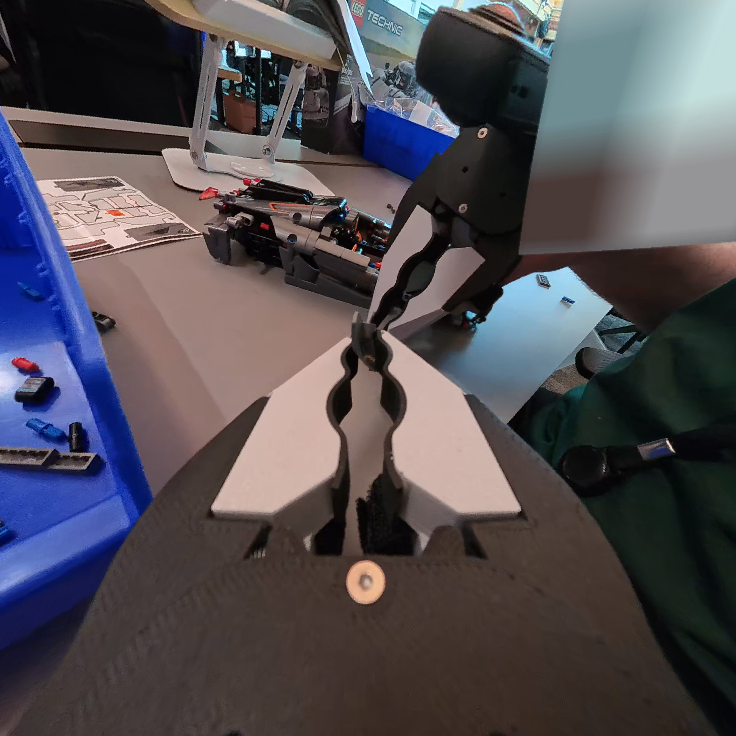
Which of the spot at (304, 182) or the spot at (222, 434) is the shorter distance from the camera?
spot at (222, 434)
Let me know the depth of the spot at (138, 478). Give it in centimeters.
8.2
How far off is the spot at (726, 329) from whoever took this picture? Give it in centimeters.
18.3
